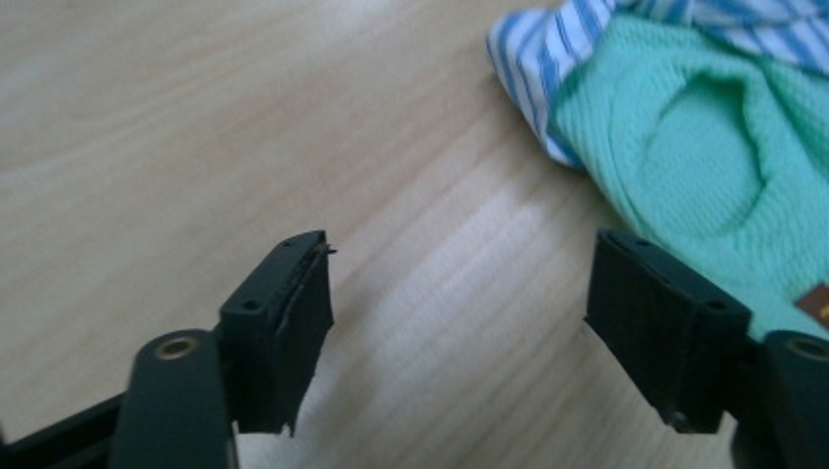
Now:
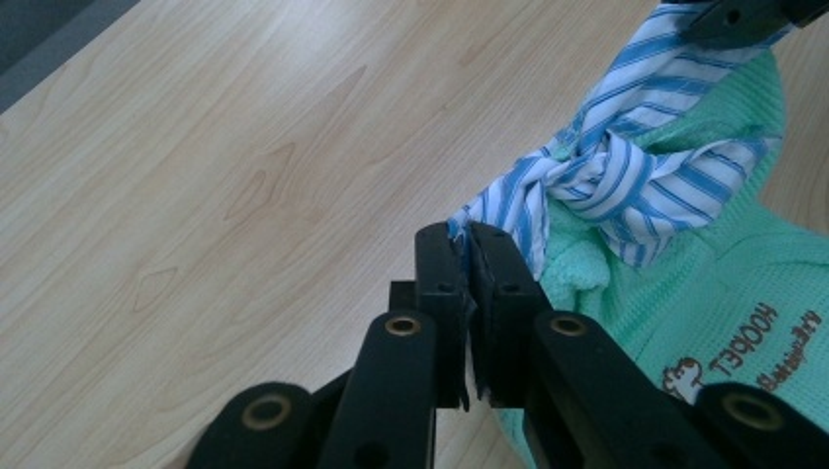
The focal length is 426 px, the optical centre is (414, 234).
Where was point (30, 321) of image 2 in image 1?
out of view
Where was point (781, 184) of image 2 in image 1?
out of view
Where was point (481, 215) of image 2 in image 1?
moved
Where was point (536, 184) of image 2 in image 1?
moved
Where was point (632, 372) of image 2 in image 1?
on the gripper
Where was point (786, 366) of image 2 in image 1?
out of view
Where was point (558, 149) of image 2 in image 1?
moved
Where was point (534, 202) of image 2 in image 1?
moved
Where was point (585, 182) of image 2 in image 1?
moved
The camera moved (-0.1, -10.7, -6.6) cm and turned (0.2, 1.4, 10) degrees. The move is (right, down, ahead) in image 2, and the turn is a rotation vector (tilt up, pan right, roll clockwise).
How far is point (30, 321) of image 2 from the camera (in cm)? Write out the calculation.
In image 1: out of view, so can't triangulate
Estimated depth ≈ 23.1 cm
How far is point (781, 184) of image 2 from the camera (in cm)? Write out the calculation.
In image 1: out of view, so can't triangulate
Estimated depth ≈ 22.8 cm
